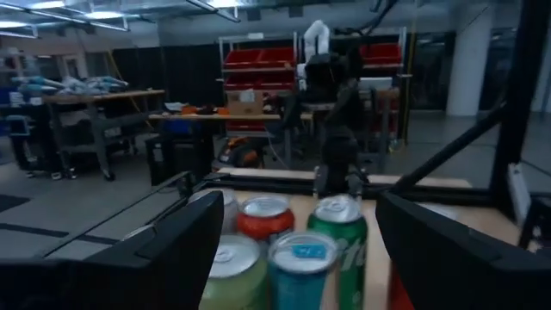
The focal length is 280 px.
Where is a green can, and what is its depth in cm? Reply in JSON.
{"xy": [337, 220], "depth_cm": 27.1}
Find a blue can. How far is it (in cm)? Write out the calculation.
Location: (303, 253)
Endpoints: (269, 270), (337, 270)
Span in the image = 337 − 269 = 68 px
True span ≈ 4.9 cm
Distance from the camera = focal length × true span / span in the image = 280 × 4.9 / 68 = 20.2 cm
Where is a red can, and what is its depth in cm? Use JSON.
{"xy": [264, 216], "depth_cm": 28.6}
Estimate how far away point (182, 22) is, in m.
4.774
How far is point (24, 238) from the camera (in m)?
2.125
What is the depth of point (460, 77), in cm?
450.0
